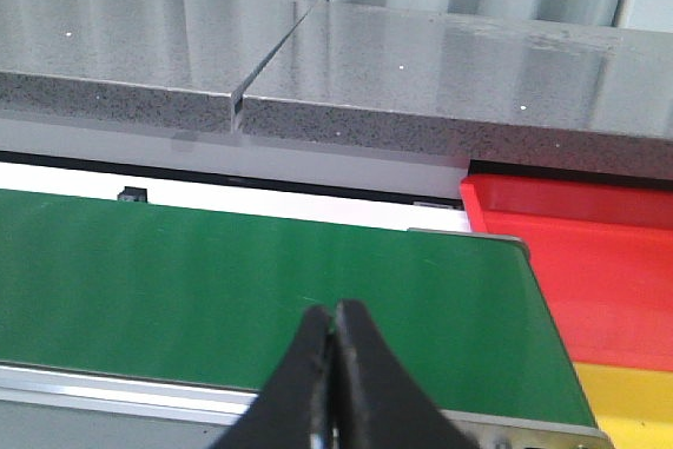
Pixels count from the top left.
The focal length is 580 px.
Splitting the image down the middle, would the right piece hold more or less of the yellow tray located at <654, 413> than the left piece?
Answer:
more
With x growing to the right, is centre_x minus the yellow tray located at <654, 413>'s x greater than zero?
Answer:
no
To spot the red tray located at <620, 253> near the beginning of an edge-to-edge sweep of the photo, should the sweep begin at the left or right edge?
Answer:
right
